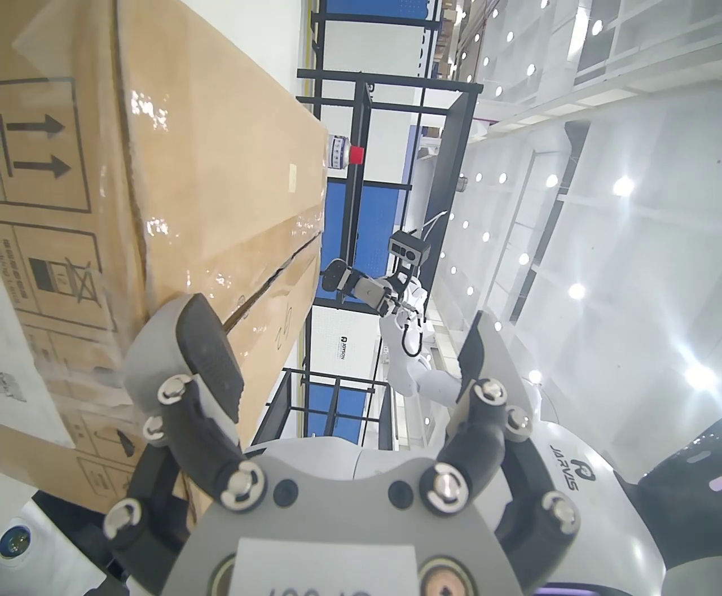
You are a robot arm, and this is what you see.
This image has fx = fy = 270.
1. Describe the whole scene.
A two-fingered robot gripper is in the foreground, with a big taped cardboard box on the left. Behind it are dark metal frames with blue and white panels, another robot arm, and a white robot body marked JARVIS. The view is turned sideways, so the bright ceiling lights of the large indoor space appear on the right.
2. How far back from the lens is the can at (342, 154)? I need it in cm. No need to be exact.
56 centimeters
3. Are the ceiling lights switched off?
No, the ceiling lights are on.
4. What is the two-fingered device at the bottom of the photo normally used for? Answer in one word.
Gripping
